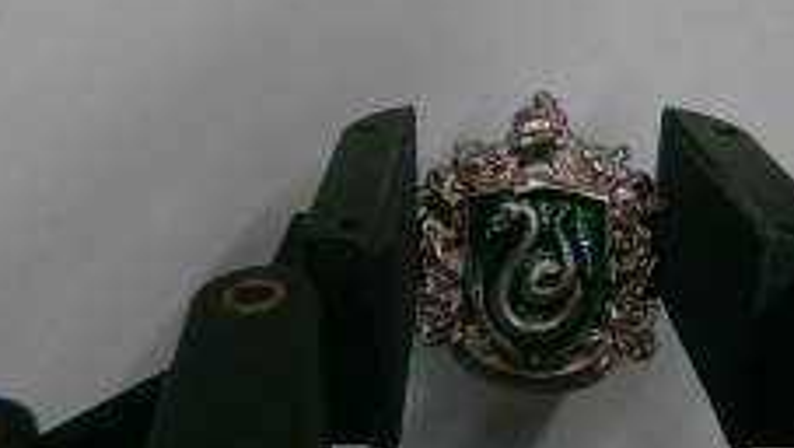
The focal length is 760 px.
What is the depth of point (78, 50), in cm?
14.1
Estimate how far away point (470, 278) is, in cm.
8.8
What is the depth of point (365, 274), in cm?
7.3
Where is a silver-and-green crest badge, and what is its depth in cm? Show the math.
Pixel: (540, 204)
Edges: (540, 96), (540, 390)
Apparent span = 390 − 96 = 294 px
Physical span ≈ 3.6 cm
Distance from the camera = focal length × physical span ÷ apparent span = 760 × 3.6 ÷ 294 = 9.3 cm
